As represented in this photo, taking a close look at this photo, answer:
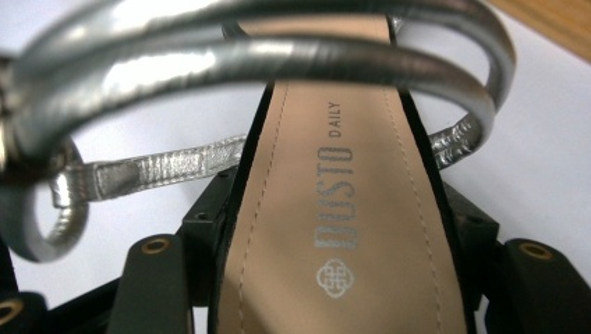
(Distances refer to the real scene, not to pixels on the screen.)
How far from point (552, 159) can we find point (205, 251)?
137 millimetres

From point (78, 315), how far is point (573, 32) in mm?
208

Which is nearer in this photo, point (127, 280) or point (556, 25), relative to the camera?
point (127, 280)

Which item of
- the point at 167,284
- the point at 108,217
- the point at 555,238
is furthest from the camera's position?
the point at 108,217

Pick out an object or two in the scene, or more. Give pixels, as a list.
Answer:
- sandal (335,160)

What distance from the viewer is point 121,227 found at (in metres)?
0.13

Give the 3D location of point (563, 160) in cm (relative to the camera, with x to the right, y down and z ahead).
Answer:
(10.8, -0.2, 12.1)

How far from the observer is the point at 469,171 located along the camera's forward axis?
119 mm

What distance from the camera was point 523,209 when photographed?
11.5cm

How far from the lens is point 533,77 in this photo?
0.14m

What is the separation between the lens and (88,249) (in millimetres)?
128

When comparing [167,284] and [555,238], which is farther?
[555,238]

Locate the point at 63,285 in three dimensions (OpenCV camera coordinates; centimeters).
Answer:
(-9.6, 5.0, 12.5)

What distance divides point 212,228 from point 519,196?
0.12m

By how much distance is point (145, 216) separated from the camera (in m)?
0.13

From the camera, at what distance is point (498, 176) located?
0.398ft

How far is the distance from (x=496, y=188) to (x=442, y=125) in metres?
0.03

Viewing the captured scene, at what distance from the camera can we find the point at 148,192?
0.14m
